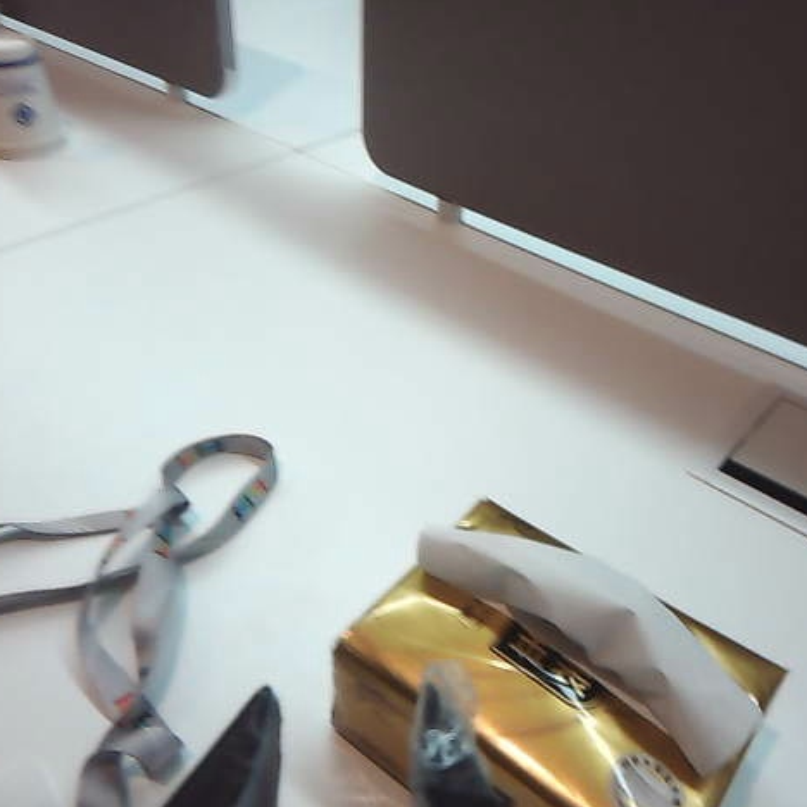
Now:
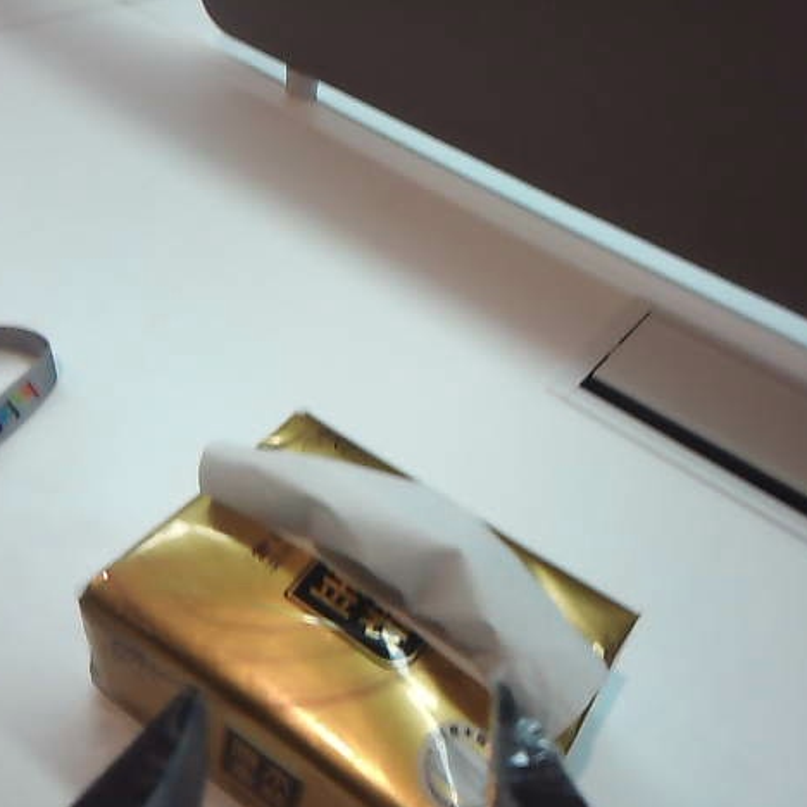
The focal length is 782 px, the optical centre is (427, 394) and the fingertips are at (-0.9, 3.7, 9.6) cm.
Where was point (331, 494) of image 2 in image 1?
[524, 565]
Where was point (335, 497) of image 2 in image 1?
[527, 568]
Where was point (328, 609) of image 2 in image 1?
[524, 660]
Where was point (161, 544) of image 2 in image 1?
[390, 606]
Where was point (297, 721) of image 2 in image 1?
[506, 748]
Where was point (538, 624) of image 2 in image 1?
[700, 675]
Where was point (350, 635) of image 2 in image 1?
[544, 681]
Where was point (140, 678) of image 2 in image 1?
[376, 715]
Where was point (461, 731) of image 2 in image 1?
[641, 761]
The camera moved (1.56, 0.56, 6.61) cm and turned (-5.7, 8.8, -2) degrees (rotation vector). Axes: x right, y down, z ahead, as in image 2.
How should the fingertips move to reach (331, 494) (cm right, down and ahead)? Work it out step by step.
Same point in image 1: (524, 565)
Lens distortion: small
With the camera's turn undone = (524, 565) rotated by (5.7, -8.8, 2) degrees = (398, 485)
Disparity in x = 398 - 331 = 67 px
Pixels from centre = 398 - 427 = -29 px
Depth = (focal length · move right - pixels from centre · move ahead) / disparity = (782 · 1.56 - (-29) · 6.61) / 67 = (1219.92 - (-191.69)) / 67 = 1411.61 / 67 = 21.1 cm
Right of the camera = (x - centre x) · depth / focal length = (331 - 427) · 21.1 / 782 = -2.6 cm
Down from the camera = (y - centre y) · depth / focal length = (494 - 394) · 21.1 / 782 = 2.7 cm
From the fingertips = (right, down, depth) - fingertips = (-2.6, 2.7, 21.1) - (-0.9, 3.7, 9.6) = (-1.7, -1.0, 11.5) cm
Between the fingers? no
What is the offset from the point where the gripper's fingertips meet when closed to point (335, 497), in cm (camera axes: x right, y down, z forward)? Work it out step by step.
Same point in image 1: (527, 568)
Lens distortion: small
With the camera's turn undone = (527, 568) rotated by (5.7, -8.8, 2) degrees = (401, 488)
Disparity in x = 401 - 335 = 66 px
Pixels from centre = 401 - 427 = -26 px
Depth = (focal length · move right - pixels from centre · move ahead) / disparity = (782 · 1.56 - (-26) · 6.61) / 66 = (1219.92 - (-171.86)) / 66 = 1391.78 / 66 = 21.1 cm
Right of the camera = (x - centre x) · depth / focal length = (335 - 427) · 21.1 / 782 = -2.5 cm
Down from the camera = (y - centre y) · depth / focal length = (497 - 394) · 21.1 / 782 = 2.8 cm
From the fingertips = (right, down, depth) - fingertips = (-2.5, 2.8, 21.1) - (-0.9, 3.7, 9.6) = (-1.6, -0.9, 11.5) cm
Between the fingers? no
